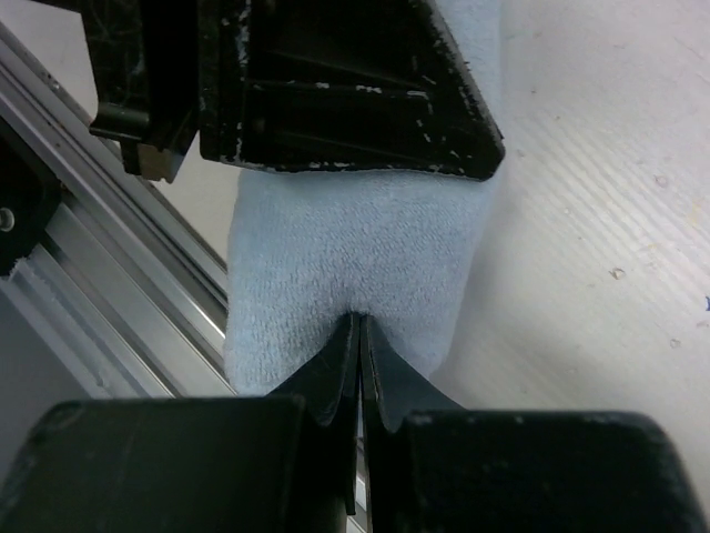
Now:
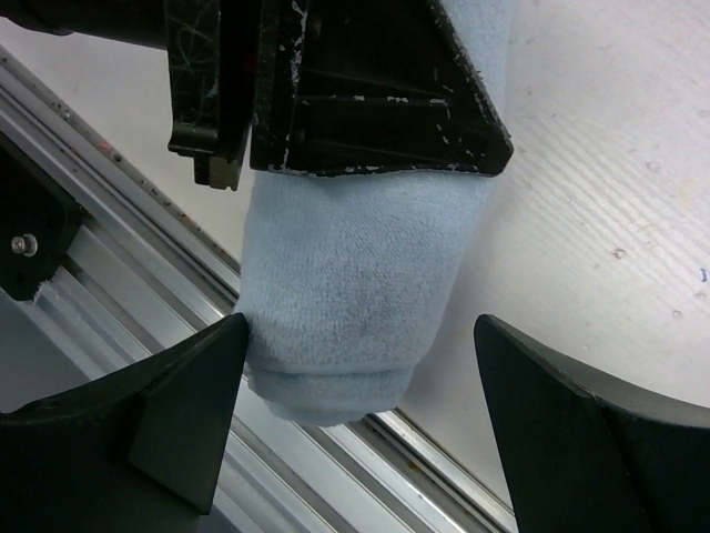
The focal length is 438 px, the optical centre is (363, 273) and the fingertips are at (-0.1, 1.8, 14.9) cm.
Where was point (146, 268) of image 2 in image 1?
[127, 254]
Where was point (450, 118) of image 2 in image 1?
[433, 113]
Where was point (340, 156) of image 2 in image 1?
[304, 149]
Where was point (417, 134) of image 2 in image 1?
[394, 130]
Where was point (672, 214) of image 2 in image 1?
[680, 235]
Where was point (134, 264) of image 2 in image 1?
[116, 250]
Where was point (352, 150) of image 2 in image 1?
[318, 143]
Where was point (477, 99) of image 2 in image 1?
[462, 93]
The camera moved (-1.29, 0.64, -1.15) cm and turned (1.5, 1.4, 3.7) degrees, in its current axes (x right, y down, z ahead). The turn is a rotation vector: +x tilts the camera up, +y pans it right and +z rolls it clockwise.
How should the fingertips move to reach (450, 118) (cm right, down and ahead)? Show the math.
Match in image 1: (433, 113)
Lens distortion: small
Without the rotation = (433, 113) rotated by (-1.5, -1.4, -3.7) degrees = (412, 123)
Parallax in x = 412 - 450 = -38 px
Pixels from centre = 412 - 363 = 49 px
Depth = (focal length * move right - pixels from centre * move ahead) / parallax = (438 * (-1.29) - 49 * (-1.15)) / (-38) = (-565.02 - (-56.35)) / (-38) = -508.67 / (-38) = 13.4 cm
Right of the camera = (x - centre x) * depth / focal length = (450 - 363) * 13.4 / 438 = 2.7 cm
Down from the camera = (y - centre y) * depth / focal length = (118 - 273) * 13.4 / 438 = -4.7 cm
Offset = (right, down, depth) - fingertips = (2.7, -4.7, 13.4) - (-0.1, 1.8, 14.9) = (2.8, -6.5, -1.5) cm
Is that point where the fingertips would close? no
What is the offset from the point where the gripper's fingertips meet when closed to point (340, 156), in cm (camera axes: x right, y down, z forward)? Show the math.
Match in image 1: (304, 149)
Lens distortion: small
Without the rotation = (304, 149) rotated by (-1.5, -1.4, -3.7) degrees = (286, 165)
Parallax in x = 286 - 340 = -54 px
Pixels from centre = 286 - 363 = -77 px
Depth = (focal length * move right - pixels from centre * move ahead) / parallax = (438 * (-1.29) - (-77) * (-1.15)) / (-54) = (-565.02 - 88.55) / (-54) = -653.57 / (-54) = 12.1 cm
Right of the camera = (x - centre x) * depth / focal length = (340 - 363) * 12.1 / 438 = -0.6 cm
Down from the camera = (y - centre y) * depth / focal length = (156 - 273) * 12.1 / 438 = -3.2 cm
Offset = (right, down, depth) - fingertips = (-0.6, -3.2, 12.1) - (-0.1, 1.8, 14.9) = (-0.5, -5.0, -2.8) cm
Is that point where the fingertips would close? no
